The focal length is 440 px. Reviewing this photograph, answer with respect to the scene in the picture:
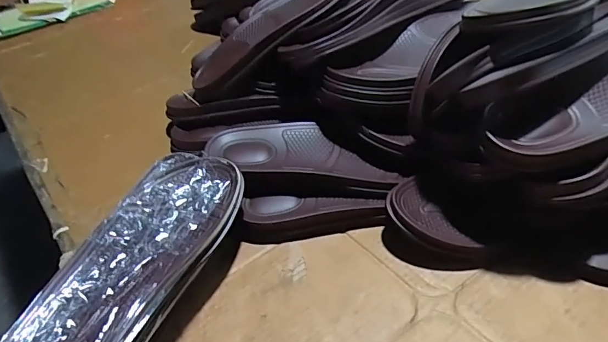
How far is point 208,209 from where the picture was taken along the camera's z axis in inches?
15.51

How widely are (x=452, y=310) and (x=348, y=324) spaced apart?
0.088 meters

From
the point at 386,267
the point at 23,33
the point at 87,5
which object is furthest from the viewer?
the point at 87,5

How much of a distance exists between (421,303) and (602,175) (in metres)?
0.174

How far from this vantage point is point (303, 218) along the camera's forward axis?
17.57 inches

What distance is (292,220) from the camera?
0.444 m

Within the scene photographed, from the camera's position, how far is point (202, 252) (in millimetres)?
362

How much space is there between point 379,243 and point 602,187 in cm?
18.6

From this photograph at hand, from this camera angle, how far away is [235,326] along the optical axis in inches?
14.60

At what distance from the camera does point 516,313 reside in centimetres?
36.3

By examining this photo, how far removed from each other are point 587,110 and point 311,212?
253 mm

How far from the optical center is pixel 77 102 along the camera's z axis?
0.670 m

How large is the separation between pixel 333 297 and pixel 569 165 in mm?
218

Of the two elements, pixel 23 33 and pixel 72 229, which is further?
pixel 23 33

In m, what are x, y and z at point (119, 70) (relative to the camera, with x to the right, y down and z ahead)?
(-0.331, -0.177, 0.766)

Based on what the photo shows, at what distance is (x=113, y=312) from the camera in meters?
0.298

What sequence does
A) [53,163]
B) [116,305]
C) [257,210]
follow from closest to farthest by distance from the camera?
[116,305] → [257,210] → [53,163]

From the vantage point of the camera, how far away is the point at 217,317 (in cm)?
37.9

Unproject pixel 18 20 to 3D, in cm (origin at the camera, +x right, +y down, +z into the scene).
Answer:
(-64.9, -34.1, 96.6)

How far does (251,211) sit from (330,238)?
0.285ft

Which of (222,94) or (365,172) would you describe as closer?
(365,172)

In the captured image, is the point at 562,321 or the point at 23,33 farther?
the point at 23,33

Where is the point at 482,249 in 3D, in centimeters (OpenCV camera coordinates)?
(15.8, 7.1, 39.8)
